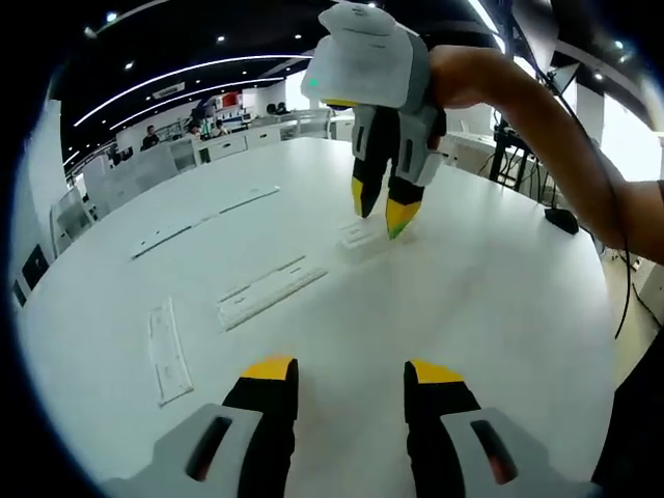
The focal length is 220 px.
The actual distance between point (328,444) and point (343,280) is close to 132 mm.
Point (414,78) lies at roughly 99 mm from the camera.
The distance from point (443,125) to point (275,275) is 193 mm.
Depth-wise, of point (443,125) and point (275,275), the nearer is point (443,125).
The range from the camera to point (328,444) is 87 mm.
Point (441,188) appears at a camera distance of 374 mm.
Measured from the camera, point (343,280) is 190 mm away.
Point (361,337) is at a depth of 146 mm.
